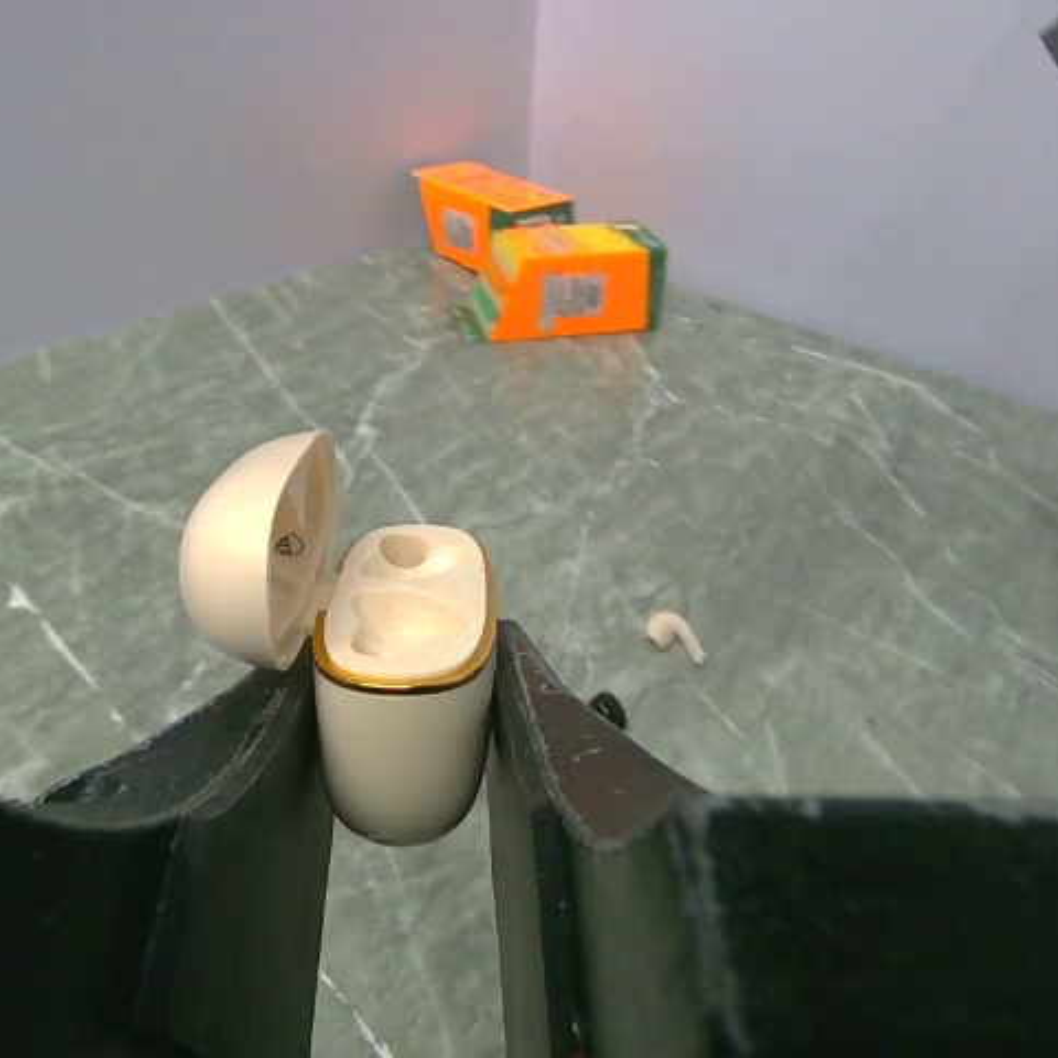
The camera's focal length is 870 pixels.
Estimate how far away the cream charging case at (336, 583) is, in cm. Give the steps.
Physical span: about 5.1 cm
Edges: (241, 458), (482, 776)
Apparent span = sqrt((482 - 241)^2 + (776 - 458)^2) = 399 px
Distance = focal length * physical span / apparent span = 870 * 5.1 / 399 = 11.1 cm
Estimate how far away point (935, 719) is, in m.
0.370
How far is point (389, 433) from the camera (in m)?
0.565
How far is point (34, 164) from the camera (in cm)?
61.1
